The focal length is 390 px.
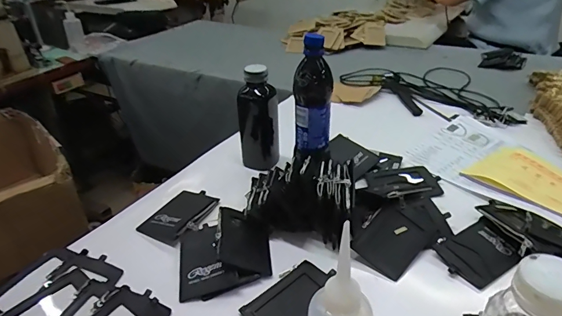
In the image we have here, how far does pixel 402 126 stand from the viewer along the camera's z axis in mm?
836

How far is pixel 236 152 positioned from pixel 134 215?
0.711 feet

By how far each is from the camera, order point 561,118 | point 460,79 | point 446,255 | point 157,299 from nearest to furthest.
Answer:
point 157,299 < point 446,255 < point 561,118 < point 460,79

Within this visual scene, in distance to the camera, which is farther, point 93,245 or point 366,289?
point 93,245

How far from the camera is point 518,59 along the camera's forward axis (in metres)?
1.18

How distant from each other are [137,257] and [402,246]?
1.155ft

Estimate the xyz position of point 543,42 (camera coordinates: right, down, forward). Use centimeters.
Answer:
(103.4, -45.4, 152.7)

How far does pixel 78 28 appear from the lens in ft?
5.33

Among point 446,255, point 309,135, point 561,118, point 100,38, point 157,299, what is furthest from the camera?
point 100,38

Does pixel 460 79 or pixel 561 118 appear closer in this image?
pixel 561 118

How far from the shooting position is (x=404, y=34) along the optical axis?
1.45 metres

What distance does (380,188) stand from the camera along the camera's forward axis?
0.63 metres

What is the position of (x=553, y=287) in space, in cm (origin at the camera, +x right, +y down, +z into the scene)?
(16.4, 7.8, 23.5)

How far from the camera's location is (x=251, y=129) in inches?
28.96

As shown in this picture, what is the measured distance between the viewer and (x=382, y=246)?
0.52 m

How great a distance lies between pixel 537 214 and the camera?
1.821 ft

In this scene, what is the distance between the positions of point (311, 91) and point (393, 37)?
3.206 ft

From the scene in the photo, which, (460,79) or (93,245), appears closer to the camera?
(93,245)

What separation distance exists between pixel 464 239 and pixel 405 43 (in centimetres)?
104.7

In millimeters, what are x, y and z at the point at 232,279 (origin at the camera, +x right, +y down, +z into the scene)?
(-59, 148, 477)

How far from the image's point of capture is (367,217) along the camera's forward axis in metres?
0.54

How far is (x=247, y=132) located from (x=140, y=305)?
15.07 inches

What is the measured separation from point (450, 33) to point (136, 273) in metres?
2.06
